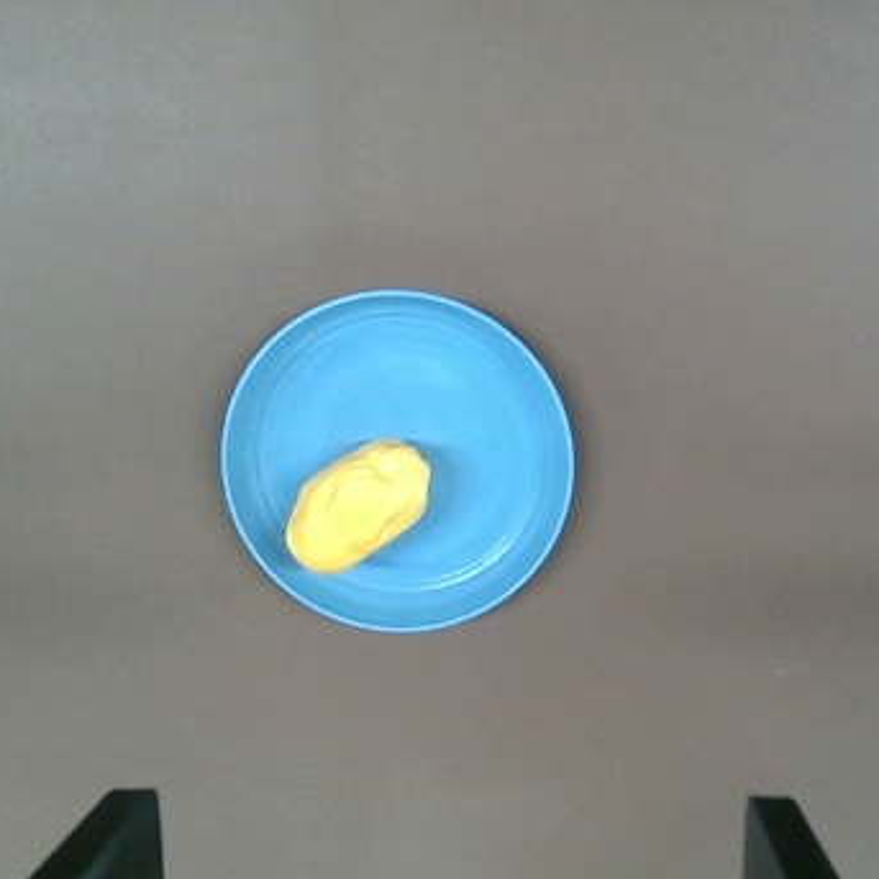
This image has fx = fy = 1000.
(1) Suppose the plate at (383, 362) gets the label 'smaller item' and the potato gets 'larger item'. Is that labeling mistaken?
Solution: Yes.
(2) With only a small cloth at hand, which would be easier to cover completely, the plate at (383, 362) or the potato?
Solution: The potato.
